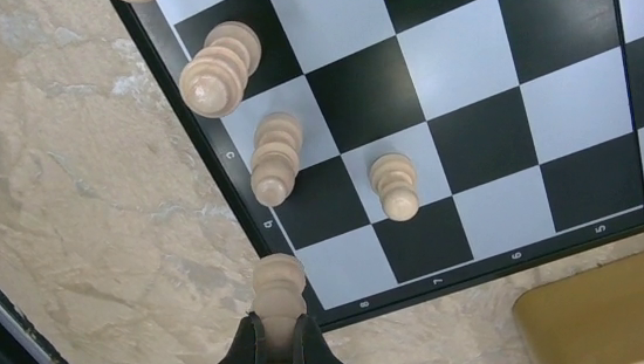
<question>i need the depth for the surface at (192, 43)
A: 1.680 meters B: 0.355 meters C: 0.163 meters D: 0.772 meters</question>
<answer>C: 0.163 meters</answer>
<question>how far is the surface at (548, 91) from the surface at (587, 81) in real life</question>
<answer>0.012 meters</answer>
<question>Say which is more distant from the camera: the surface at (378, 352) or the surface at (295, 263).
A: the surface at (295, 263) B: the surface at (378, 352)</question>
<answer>B: the surface at (378, 352)</answer>
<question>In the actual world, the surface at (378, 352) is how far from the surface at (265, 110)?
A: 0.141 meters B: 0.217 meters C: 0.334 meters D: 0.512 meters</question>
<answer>A: 0.141 meters</answer>
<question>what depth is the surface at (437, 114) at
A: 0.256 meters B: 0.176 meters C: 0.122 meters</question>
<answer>B: 0.176 meters</answer>
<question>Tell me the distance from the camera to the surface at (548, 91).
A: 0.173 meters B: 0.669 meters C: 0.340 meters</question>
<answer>A: 0.173 meters</answer>
